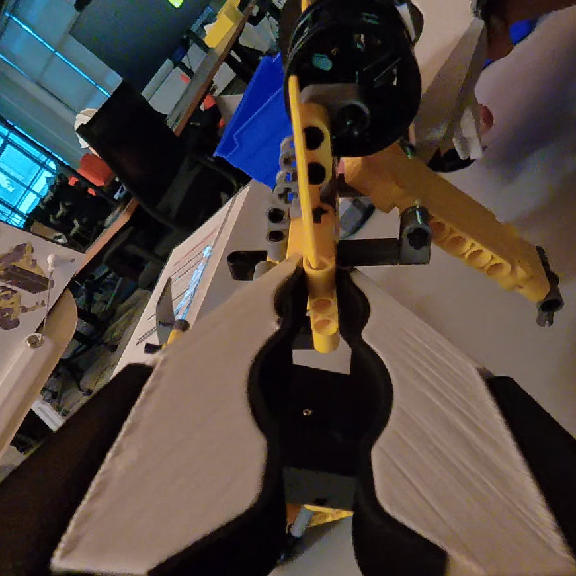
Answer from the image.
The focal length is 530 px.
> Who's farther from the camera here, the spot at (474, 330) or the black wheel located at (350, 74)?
spot at (474, 330)
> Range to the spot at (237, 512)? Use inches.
2.7
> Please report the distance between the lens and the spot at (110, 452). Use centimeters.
8.0
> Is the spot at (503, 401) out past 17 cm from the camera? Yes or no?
No
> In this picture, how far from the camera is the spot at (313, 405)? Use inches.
8.6
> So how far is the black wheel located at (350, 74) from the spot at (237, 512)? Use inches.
3.7
